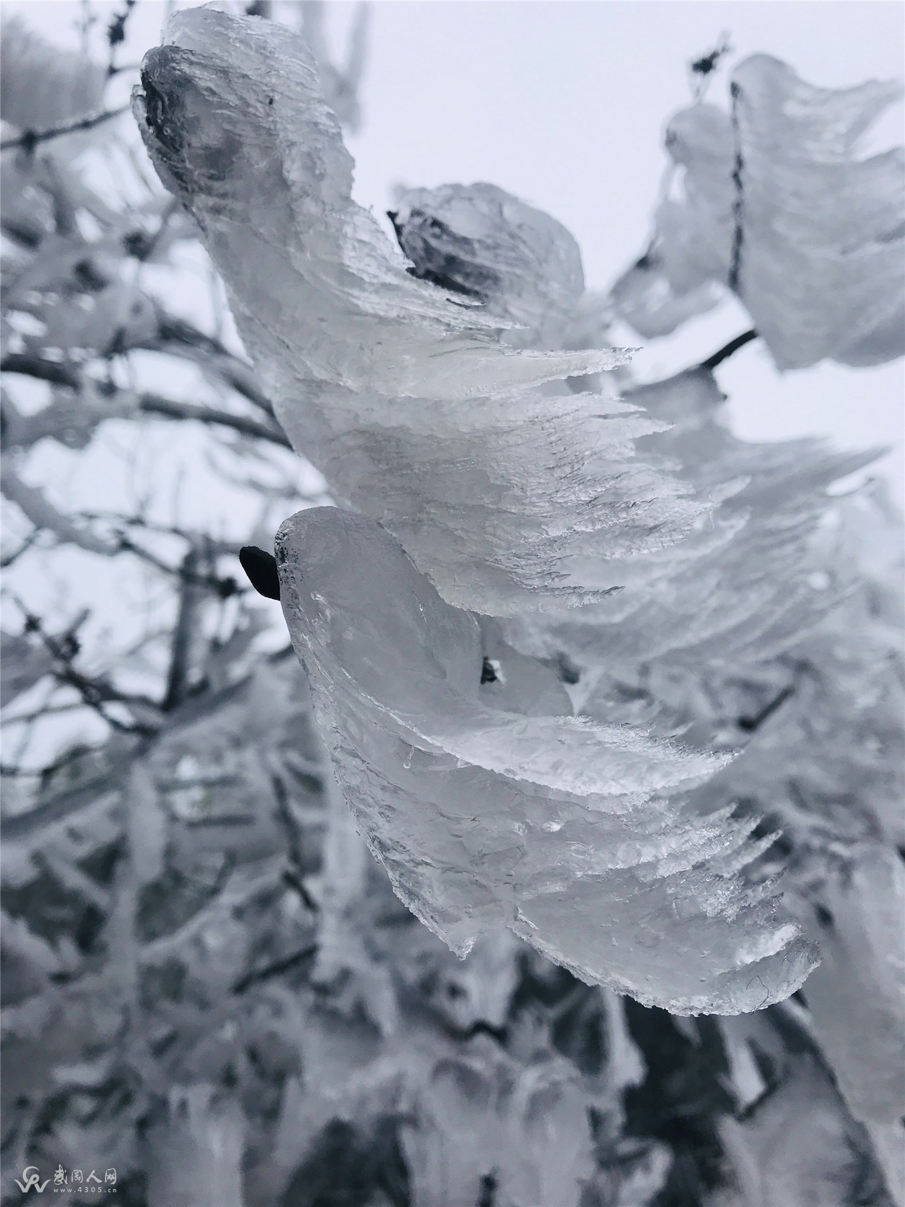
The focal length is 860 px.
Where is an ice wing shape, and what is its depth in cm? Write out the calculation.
Position in the image: (519, 790)
Edge pixels: (276, 559), (761, 1004)
Apparent span = sqrt((761 - 276)^2 + (1004 - 559)^2) = 658 px
Real span: about 10.0 cm
Distance = focal length * real span / apparent span = 860 * 10.0 / 658 = 13.1 cm
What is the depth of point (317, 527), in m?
0.13
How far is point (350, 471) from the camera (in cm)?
14.3
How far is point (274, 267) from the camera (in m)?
0.14
